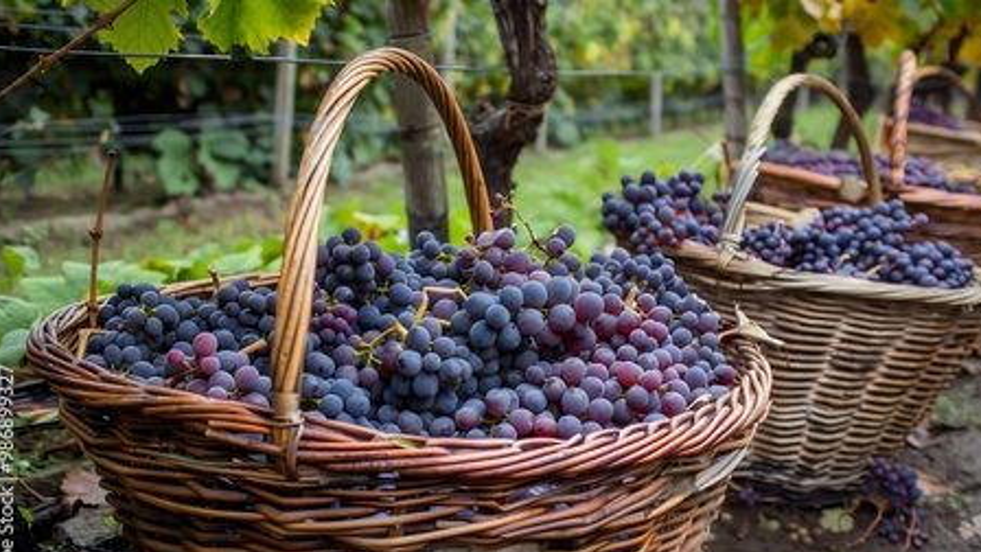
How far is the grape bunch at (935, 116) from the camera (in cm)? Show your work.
Edge pixels: (908, 118), (963, 128)
Real span ≈ 30.5 cm
Span in the image = √((963 - 908)² + (128 - 118)²) = 56 px
Focal length ≈ 880 px
Distance = focal length × real span / span in the image = 880 × 30.5 / 56 = 479.3 cm
